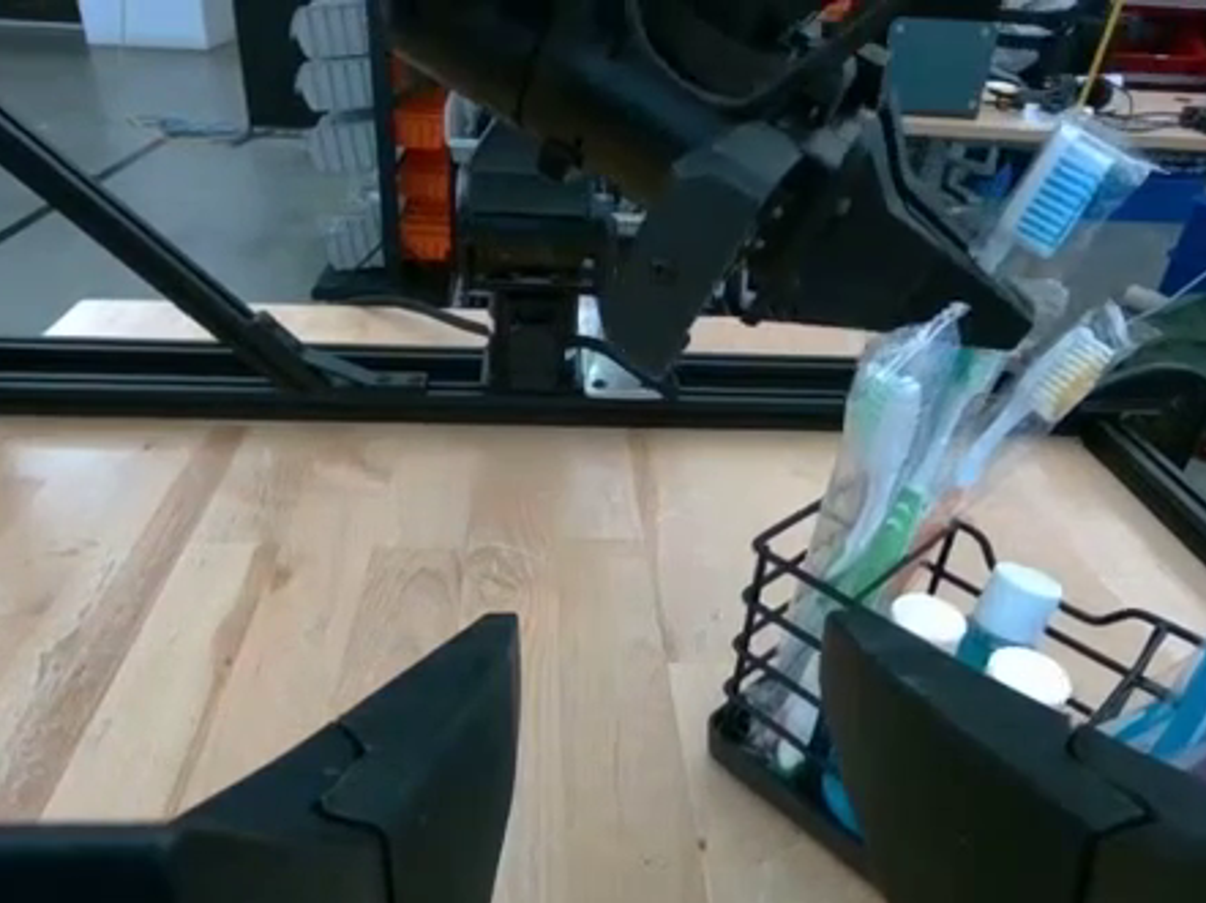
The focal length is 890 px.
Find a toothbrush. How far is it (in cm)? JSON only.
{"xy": [1057, 383], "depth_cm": 28.1}
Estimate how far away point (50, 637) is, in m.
0.385
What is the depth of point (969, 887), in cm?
7.3
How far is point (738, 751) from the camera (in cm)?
33.3
